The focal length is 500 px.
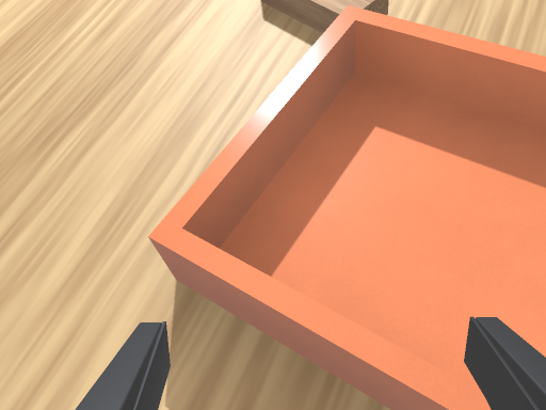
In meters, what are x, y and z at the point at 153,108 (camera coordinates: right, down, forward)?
(-0.056, -0.045, 0.232)

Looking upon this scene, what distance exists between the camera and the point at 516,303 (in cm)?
15.5

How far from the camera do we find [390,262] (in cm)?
16.9

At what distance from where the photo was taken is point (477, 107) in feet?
0.66

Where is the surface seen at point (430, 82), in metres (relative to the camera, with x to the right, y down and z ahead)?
(0.064, -0.050, 0.204)

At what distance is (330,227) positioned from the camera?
180 mm

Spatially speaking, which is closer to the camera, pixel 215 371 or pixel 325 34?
pixel 215 371

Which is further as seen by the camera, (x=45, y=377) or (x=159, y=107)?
(x=159, y=107)

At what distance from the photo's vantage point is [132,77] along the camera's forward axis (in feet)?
0.81

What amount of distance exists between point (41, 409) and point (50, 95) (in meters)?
0.15

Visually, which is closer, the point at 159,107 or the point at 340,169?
the point at 340,169

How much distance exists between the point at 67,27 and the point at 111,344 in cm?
19.3

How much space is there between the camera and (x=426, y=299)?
6.30 inches

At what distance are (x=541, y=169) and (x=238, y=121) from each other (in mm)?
122

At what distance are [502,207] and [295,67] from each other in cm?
9.1

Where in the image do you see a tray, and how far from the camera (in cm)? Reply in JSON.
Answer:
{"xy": [380, 208], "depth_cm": 18.1}

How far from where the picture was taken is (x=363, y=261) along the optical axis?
170mm

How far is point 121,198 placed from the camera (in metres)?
0.20
